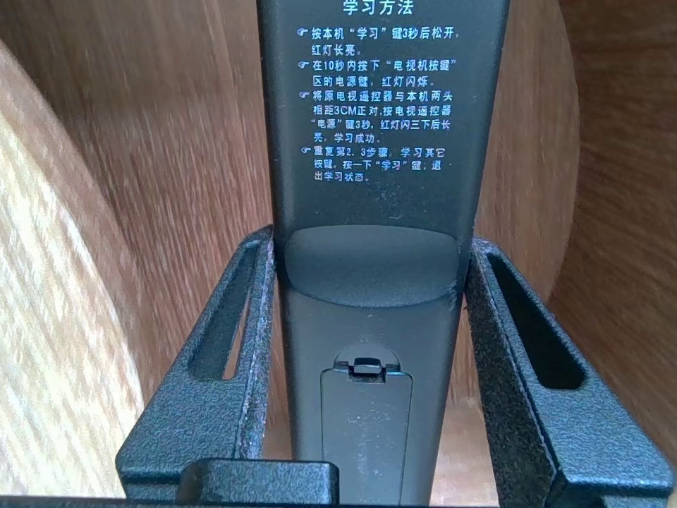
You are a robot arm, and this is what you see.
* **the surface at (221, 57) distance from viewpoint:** 18.1 centimeters
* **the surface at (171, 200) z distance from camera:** 19.9 centimeters
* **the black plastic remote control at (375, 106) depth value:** 8.8 centimeters
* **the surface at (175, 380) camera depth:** 7.5 centimeters
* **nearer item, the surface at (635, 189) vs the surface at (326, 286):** the surface at (326, 286)
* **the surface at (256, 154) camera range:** 19.5 centimeters
